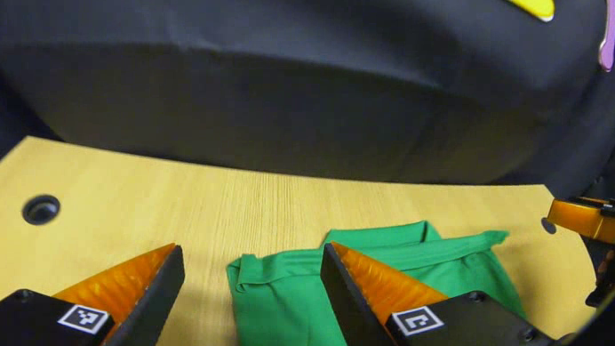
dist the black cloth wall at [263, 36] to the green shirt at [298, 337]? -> about 12.5 inches
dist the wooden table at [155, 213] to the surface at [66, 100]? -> about 8.1 inches
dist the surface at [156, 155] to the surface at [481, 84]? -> about 17.6 inches
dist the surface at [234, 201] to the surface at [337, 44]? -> about 8.8 inches
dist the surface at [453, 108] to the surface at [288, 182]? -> about 9.7 inches
